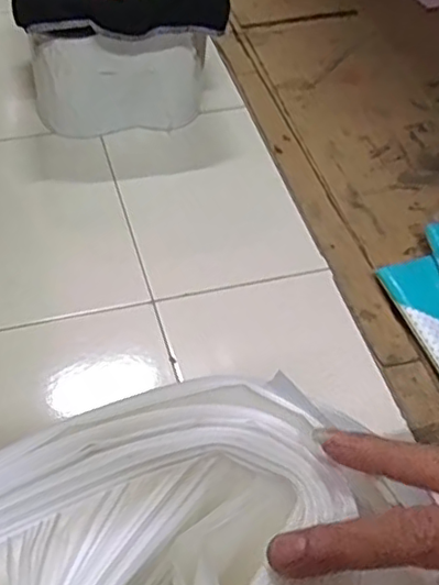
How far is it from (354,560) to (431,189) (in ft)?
2.224

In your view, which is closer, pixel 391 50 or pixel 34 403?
pixel 34 403

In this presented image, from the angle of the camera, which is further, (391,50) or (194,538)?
(391,50)

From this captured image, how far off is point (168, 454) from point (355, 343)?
1.603 feet

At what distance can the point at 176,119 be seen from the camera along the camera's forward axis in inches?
33.65

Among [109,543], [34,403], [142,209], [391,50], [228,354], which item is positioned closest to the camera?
[109,543]

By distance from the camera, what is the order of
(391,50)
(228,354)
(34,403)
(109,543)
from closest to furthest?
1. (109,543)
2. (34,403)
3. (228,354)
4. (391,50)

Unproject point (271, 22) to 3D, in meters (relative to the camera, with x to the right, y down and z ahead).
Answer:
(0.073, -0.389, 0.981)

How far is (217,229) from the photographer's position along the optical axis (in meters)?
0.776

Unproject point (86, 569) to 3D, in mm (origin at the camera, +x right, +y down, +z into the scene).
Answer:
(-45, 94, 209)

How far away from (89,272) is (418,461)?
543mm

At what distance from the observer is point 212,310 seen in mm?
700

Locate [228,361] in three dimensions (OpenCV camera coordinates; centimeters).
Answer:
(0.9, 7.1, 66.3)

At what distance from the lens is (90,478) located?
226 mm

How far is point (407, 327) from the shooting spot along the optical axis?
69.7 centimetres

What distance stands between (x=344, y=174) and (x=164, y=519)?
0.664 meters

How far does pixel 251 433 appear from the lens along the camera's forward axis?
242 mm

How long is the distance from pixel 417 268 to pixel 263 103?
32.3cm

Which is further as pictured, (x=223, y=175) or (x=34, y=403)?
(x=223, y=175)

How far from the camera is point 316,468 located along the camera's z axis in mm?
236

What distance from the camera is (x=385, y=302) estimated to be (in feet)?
2.358

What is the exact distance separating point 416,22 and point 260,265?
20.08 inches

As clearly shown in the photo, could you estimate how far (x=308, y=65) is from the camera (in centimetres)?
92.3
